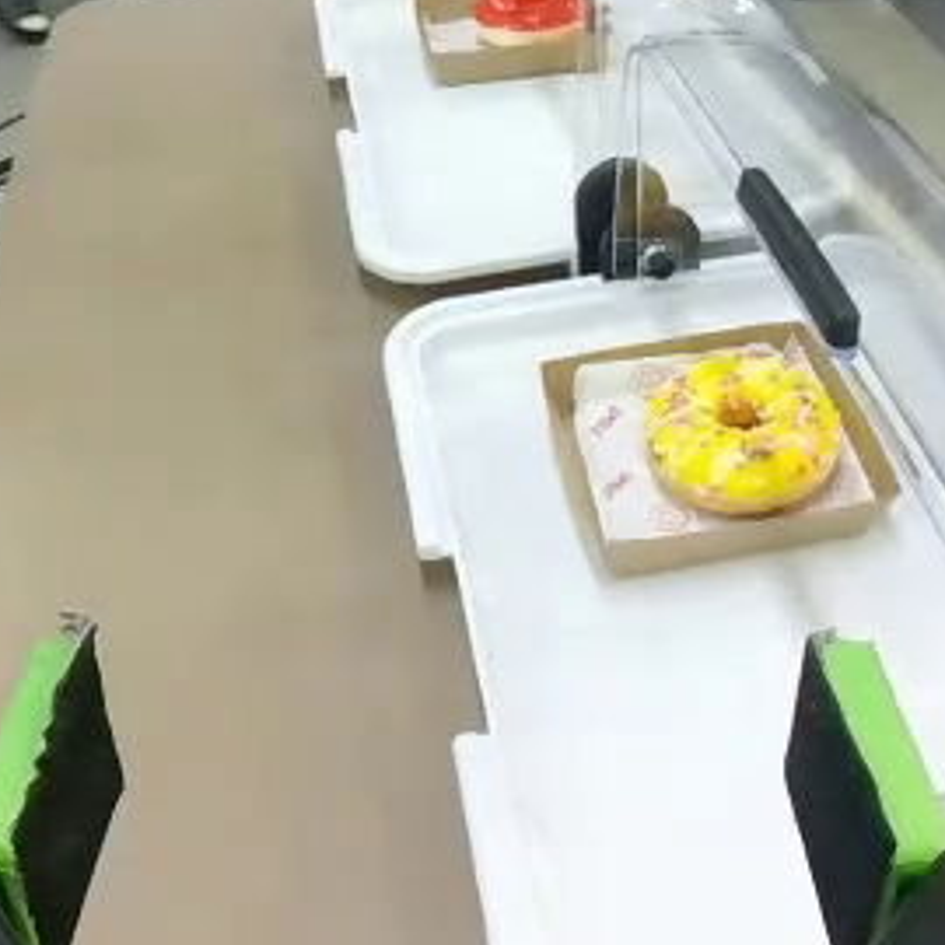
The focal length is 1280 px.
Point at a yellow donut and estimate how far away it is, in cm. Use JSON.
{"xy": [747, 428], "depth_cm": 58.0}
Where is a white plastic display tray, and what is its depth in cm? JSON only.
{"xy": [456, 173], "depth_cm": 83.8}
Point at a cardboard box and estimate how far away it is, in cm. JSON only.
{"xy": [806, 523], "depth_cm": 54.8}
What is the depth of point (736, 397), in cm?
59.7
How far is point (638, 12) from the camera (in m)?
0.64
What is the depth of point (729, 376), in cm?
60.7
